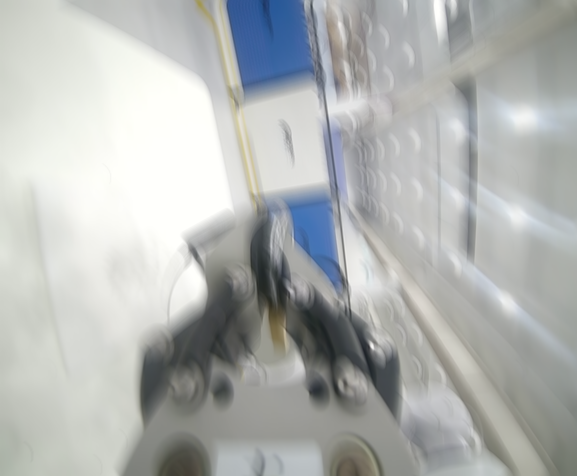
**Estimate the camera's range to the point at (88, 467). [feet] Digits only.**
0.7

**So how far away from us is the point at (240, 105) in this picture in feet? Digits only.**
9.5

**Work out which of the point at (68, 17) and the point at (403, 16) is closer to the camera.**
point at (68, 17)

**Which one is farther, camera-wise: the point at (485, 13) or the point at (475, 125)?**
point at (475, 125)

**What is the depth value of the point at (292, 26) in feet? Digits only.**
8.2

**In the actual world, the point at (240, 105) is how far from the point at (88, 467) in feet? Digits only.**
11.0

